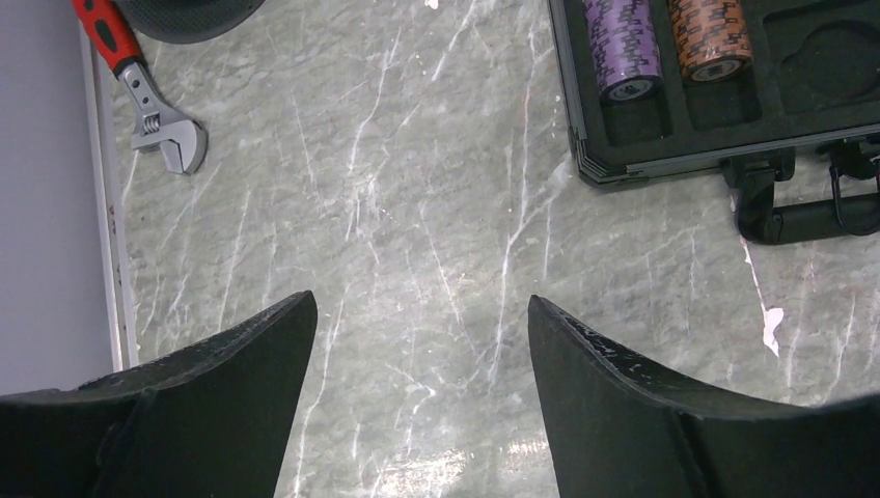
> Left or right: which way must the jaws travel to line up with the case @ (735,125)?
Looks like right.
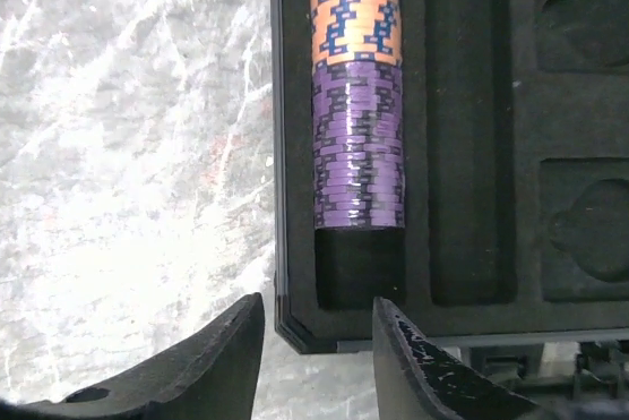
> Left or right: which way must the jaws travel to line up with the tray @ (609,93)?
Looks like right.
